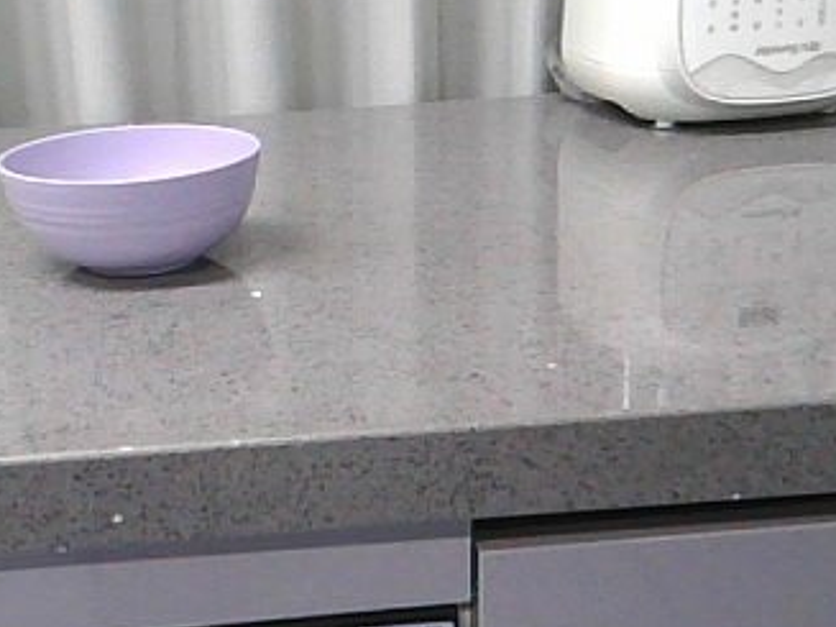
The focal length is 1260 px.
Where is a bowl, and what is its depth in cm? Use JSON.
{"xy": [121, 200], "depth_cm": 59.4}
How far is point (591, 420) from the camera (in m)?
0.46
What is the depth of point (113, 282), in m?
0.64
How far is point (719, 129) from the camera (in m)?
0.90
